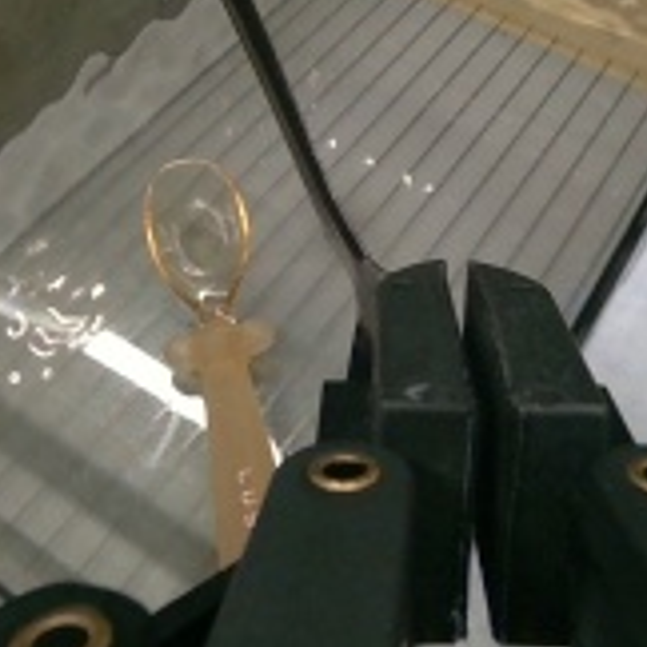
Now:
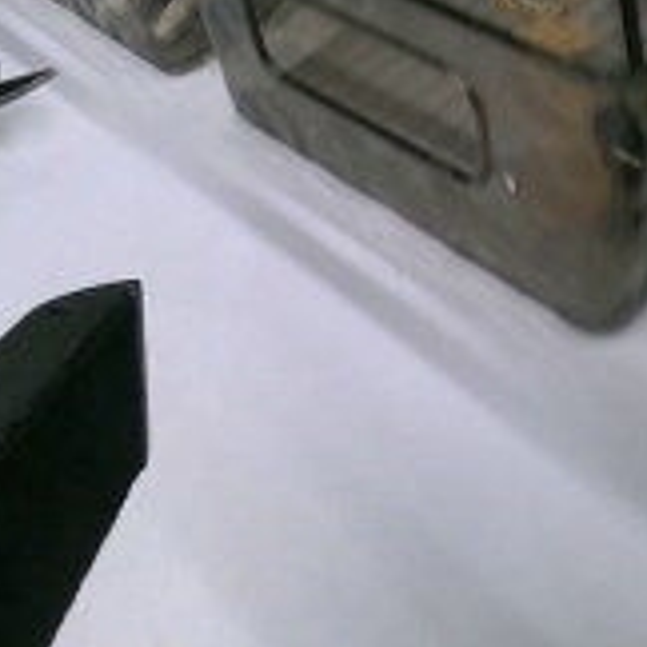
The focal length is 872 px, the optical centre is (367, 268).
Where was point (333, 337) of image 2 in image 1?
out of view
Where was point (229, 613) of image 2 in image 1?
out of view
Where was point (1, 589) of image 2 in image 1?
on the gripper
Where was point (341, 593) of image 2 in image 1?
out of view
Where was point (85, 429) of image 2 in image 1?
on the gripper
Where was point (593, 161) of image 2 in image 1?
out of view
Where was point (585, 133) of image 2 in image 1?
out of view
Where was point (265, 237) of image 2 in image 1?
out of view
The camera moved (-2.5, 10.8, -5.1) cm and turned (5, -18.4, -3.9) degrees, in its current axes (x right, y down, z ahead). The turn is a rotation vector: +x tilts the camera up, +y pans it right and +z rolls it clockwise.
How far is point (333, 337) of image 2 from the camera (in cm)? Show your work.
In image 1: out of view, so can't triangulate
Depth by eye ≈ 21.9 cm
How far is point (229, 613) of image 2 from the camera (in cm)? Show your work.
In image 1: out of view, so can't triangulate
Depth by eye ≈ 17.7 cm
